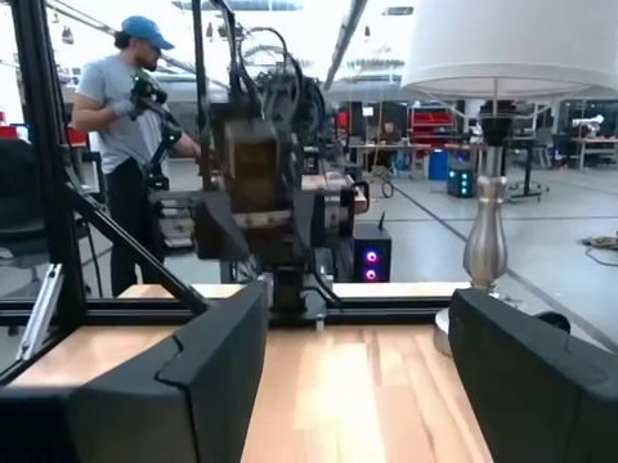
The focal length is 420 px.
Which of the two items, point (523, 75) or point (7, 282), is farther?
point (7, 282)

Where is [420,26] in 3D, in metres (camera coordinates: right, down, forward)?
(0.140, -0.258, 0.518)

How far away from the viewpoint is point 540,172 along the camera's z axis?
6419 millimetres

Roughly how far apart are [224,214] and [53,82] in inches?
18.31

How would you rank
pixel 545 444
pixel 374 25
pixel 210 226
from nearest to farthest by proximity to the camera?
pixel 545 444
pixel 210 226
pixel 374 25

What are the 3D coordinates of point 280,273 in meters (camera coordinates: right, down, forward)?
(-0.047, 0.068, 0.686)

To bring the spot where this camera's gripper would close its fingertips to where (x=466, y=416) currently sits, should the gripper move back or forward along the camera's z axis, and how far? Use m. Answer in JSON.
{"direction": "forward", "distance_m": 0.354}

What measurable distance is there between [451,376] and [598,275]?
337.1 centimetres

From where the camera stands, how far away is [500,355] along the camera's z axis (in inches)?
3.11

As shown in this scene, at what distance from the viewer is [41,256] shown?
8.585 feet

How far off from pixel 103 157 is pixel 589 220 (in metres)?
5.136

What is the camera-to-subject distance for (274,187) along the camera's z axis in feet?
1.254

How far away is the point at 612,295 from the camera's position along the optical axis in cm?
283.1

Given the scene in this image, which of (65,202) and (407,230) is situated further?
(407,230)

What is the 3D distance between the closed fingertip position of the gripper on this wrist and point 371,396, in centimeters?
43.7

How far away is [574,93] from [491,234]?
198 mm

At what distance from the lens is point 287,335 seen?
2.168 feet

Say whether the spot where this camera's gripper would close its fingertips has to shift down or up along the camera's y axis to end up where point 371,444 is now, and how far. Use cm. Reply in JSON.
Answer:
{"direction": "down", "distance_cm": 20.0}

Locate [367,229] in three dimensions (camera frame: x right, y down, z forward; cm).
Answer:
(39.8, -1.4, 282.9)

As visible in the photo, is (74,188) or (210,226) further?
(74,188)

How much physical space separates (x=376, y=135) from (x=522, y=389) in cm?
613.6

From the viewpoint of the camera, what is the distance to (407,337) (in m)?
0.640

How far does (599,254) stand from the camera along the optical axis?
3668mm

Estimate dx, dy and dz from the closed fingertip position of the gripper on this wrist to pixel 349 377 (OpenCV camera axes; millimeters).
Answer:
(39, 172, 433)

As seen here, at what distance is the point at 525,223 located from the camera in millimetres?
4897

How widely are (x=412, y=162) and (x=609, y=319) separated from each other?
4.523 m

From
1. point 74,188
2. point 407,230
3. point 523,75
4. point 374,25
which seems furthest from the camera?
point 374,25
